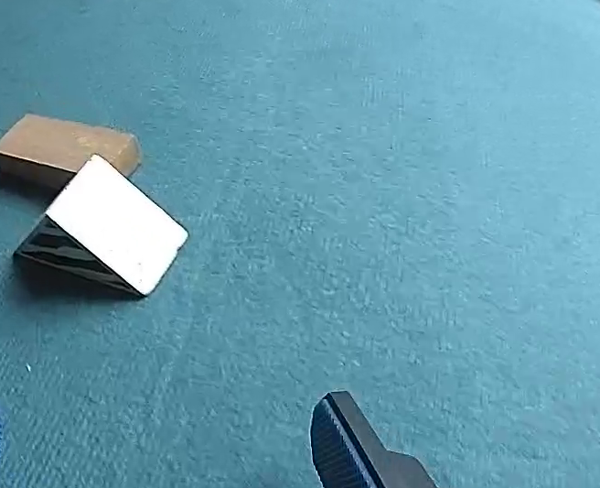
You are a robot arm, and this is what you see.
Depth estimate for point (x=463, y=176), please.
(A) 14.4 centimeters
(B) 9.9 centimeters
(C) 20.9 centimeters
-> C
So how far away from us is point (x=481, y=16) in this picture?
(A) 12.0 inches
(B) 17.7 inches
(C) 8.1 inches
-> A
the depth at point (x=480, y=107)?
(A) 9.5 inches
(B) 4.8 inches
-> A
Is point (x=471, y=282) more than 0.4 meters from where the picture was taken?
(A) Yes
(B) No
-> B
